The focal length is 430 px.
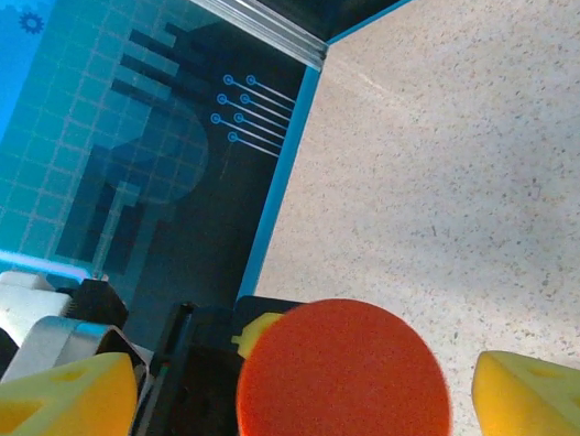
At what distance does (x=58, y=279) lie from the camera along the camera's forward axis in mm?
640

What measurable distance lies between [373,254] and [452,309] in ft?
0.41

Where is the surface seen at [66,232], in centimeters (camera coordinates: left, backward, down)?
(33.2, -64.3, 2.2)

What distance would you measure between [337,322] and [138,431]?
0.355 feet

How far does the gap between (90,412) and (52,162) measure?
2.130ft

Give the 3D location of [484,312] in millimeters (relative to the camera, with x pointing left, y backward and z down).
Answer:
(-157, -343, 76)

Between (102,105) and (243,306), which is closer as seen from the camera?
(243,306)

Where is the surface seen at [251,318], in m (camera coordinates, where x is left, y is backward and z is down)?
(0.016, -0.179, 0.042)

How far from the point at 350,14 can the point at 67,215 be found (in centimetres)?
54.5

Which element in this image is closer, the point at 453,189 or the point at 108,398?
the point at 108,398

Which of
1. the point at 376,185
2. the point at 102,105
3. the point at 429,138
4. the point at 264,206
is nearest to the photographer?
the point at 429,138

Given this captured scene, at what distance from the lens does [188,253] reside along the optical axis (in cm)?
73.2

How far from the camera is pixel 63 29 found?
63.3cm

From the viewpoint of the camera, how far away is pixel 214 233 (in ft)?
2.47

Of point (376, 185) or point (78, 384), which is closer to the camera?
point (78, 384)

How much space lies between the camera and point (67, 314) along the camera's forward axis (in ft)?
0.45

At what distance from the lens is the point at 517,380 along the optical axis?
0.250 feet

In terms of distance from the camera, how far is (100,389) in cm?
7.9

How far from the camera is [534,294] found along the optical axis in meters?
0.31

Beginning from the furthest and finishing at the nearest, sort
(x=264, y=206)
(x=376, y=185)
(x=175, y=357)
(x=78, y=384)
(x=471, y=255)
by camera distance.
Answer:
(x=264, y=206) > (x=376, y=185) > (x=471, y=255) > (x=175, y=357) > (x=78, y=384)

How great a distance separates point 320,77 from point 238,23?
0.17 m

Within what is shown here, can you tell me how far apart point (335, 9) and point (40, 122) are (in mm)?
487

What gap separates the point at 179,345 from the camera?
0.614 ft
